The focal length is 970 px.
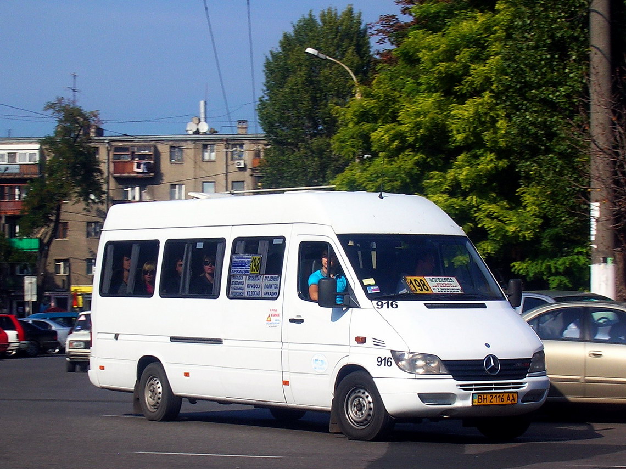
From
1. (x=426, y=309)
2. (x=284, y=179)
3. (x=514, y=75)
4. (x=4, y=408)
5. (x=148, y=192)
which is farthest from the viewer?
(x=148, y=192)

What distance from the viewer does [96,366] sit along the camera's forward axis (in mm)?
12969

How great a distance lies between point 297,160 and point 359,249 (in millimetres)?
37129

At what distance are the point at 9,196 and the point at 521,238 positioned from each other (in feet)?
190

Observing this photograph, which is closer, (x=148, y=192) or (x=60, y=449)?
(x=60, y=449)

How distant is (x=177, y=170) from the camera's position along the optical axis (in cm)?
7069

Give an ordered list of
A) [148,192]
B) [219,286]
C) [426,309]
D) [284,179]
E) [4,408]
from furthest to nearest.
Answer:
[148,192]
[284,179]
[4,408]
[219,286]
[426,309]

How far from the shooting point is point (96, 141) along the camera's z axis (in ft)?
233

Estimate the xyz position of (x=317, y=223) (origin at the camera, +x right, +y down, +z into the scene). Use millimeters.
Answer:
(44, -117, 10266)

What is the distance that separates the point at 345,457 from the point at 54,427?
4.56m

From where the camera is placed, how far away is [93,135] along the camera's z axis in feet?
225

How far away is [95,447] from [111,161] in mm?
63286

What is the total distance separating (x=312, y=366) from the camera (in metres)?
9.96

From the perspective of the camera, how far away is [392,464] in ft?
26.4

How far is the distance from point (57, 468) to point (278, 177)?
130 ft

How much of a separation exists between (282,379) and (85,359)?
1601cm

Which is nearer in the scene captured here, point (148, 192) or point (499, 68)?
point (499, 68)

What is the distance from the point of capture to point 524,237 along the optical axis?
73.0 ft

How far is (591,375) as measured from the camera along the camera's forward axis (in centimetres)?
1129

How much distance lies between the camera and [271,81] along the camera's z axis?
51750 mm

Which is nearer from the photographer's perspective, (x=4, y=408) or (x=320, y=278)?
(x=320, y=278)

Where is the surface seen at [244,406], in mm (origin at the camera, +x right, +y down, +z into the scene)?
(-1078, 2709, 15227)

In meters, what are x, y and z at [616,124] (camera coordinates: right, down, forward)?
(5.15, -1.87, 16.39)
